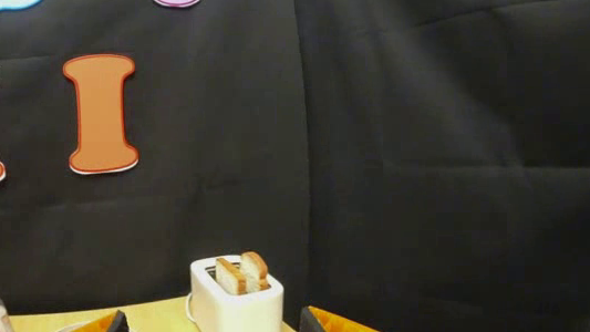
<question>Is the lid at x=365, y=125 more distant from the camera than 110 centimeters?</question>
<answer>can't see any lid</answer>
